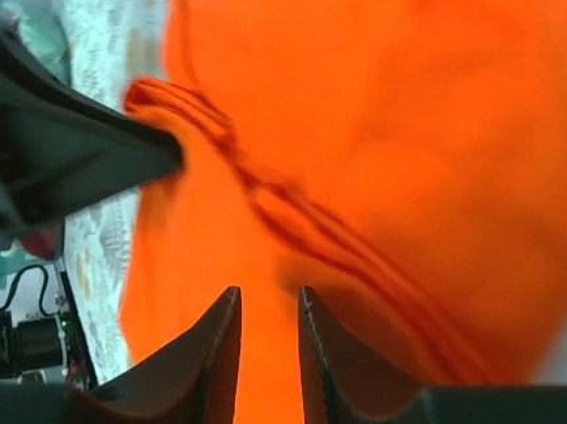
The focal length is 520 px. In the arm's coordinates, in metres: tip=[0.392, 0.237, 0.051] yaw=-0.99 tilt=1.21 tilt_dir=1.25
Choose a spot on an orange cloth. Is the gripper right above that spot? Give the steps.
Orange cloth: pixel (417, 103)
Where the gripper would land: (337, 289)
Error right in the picture ≈ 0.030 m
Error up in the picture ≈ 0.053 m
Picture right, in the arm's axes = (cos(yaw), sin(yaw)) = (cos(-0.99), sin(-0.99)) = (0.549, -0.836)
Picture up, in the arm's axes = (-sin(yaw), cos(yaw)) = (0.836, 0.549)
Move = error right × picture right + error up × picture up = 0.030 × (0.549, -0.836) + 0.053 × (0.836, 0.549) = (0.061, 0.004) m
Goal = tip + move = (0.392, 0.237) + (0.061, 0.004) = (0.453, 0.241) m
Length of the move = √(0.061² + 0.004²) = 0.061 m
Lined up (within 0.02 m)? 0.061 ≥ 0.02, so no
